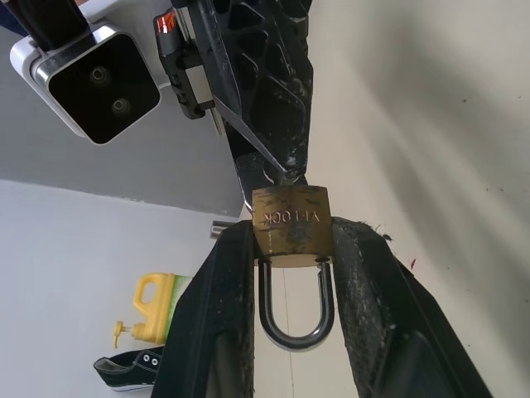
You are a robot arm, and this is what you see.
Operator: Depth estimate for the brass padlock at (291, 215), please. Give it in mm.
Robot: 93mm.
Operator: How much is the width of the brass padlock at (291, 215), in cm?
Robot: 2.2cm wide.
